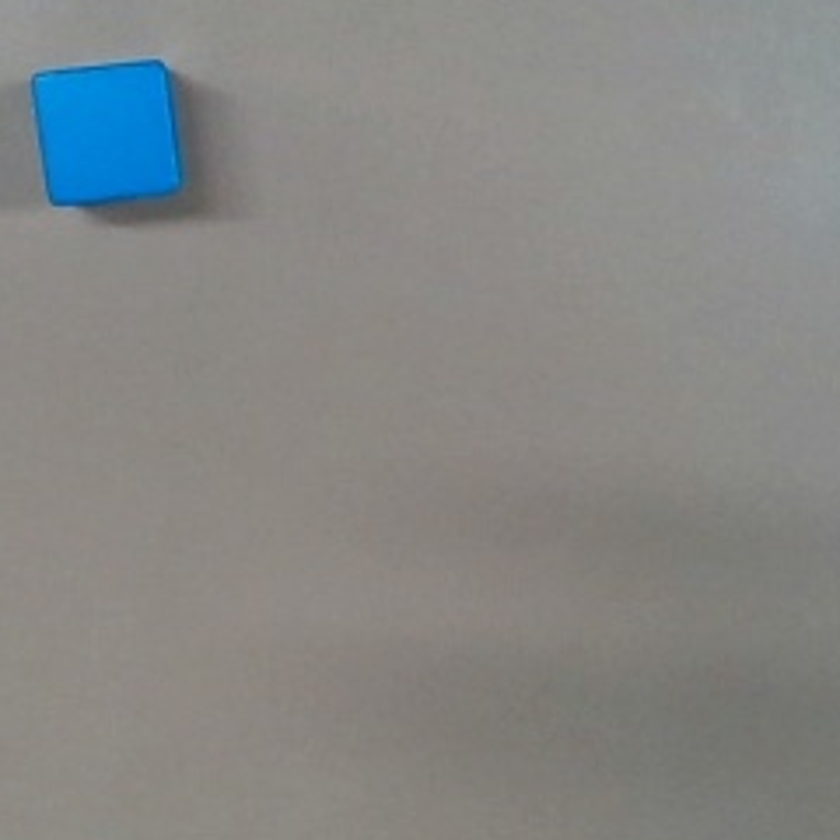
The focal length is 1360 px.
1. Grasp planning: width of the bright blue matte cube at pixel (x=103, y=113)? Answer in a sentence.
Width-wise, the bright blue matte cube at pixel (x=103, y=113) comes in at 49 millimetres.
2. Compute the depth of the bright blue matte cube at pixel (x=103, y=113) in camera coordinates. Answer in a sentence.
Looking through the camera, the bright blue matte cube at pixel (x=103, y=113) is about 501 millimetres away.
